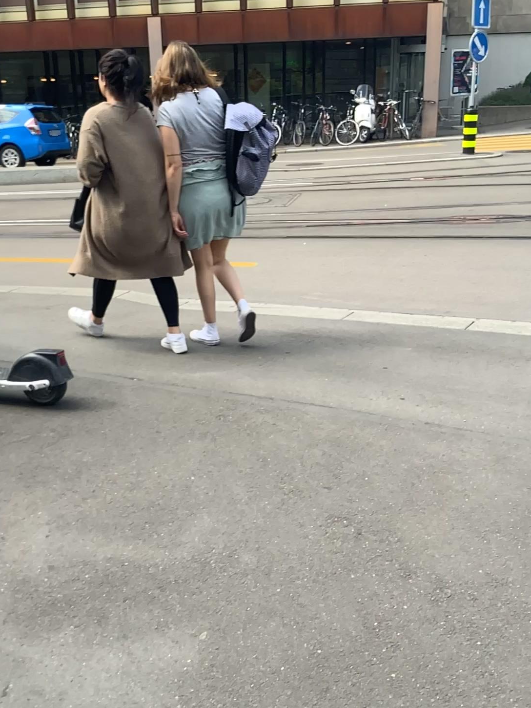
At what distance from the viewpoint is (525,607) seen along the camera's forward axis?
220 centimetres

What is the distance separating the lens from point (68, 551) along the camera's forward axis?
8.30 ft

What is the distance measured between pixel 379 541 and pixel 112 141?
2753 mm

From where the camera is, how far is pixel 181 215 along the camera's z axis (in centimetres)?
430

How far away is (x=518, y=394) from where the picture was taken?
3657mm

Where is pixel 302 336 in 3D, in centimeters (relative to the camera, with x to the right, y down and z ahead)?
(22, -11, 471)

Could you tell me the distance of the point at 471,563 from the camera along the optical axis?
2.41 metres

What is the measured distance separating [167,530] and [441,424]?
1.36 metres

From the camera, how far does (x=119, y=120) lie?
13.9 feet

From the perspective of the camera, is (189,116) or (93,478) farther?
(189,116)

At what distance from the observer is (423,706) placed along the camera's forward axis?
1.87m

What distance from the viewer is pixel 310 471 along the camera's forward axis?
3.01 m

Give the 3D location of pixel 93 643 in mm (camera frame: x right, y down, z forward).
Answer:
(-467, 788, 2111)

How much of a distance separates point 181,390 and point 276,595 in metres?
1.71

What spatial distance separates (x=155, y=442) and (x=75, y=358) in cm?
136

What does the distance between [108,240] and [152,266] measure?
28 cm

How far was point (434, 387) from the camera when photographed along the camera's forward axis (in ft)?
12.5

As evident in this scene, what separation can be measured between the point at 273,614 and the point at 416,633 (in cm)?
40

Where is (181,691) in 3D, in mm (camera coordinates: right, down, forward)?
(-209, 839, 1936)
